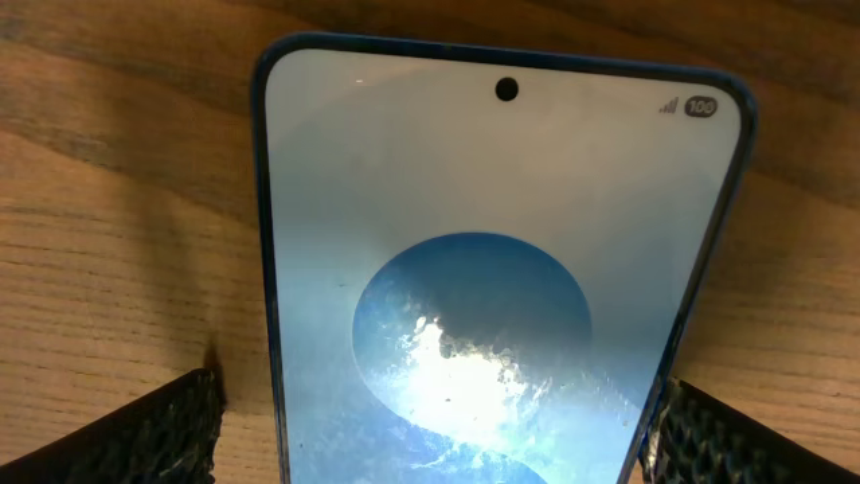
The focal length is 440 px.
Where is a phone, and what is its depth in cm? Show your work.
Position in the image: (497, 187)
Edges: (264, 258), (706, 258)
Apparent size = 706 - 264 = 442 px
True size ≈ 8.3 cm
Depth = focal length · true size / apparent size = 440 · 8.3 / 442 = 8.3 cm
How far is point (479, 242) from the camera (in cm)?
7.9
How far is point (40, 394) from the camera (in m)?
0.097
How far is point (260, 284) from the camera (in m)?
0.085
